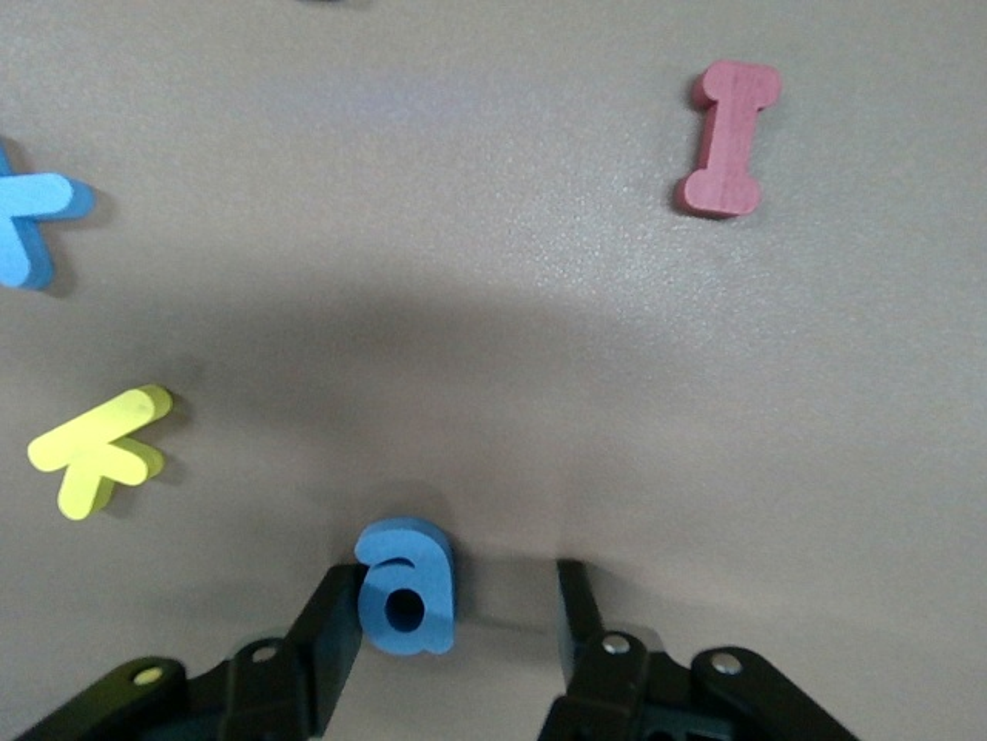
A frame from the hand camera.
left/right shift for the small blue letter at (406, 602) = Left by 1.3 cm.
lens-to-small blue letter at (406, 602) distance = 15.4 cm.
